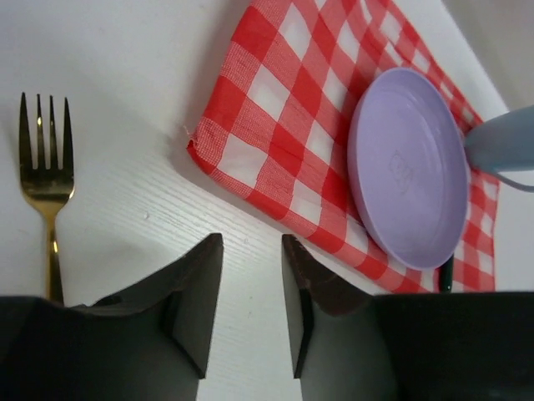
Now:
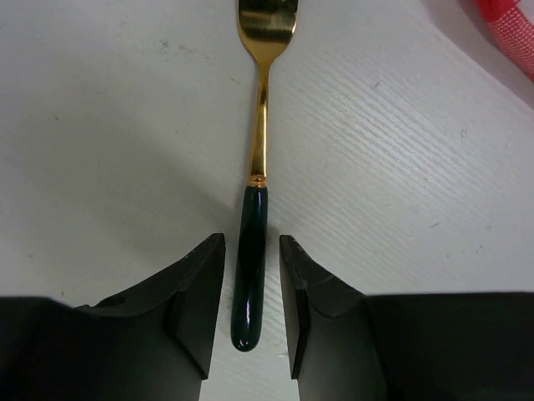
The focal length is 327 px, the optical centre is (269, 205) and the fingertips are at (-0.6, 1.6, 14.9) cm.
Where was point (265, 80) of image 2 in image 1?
[52, 226]
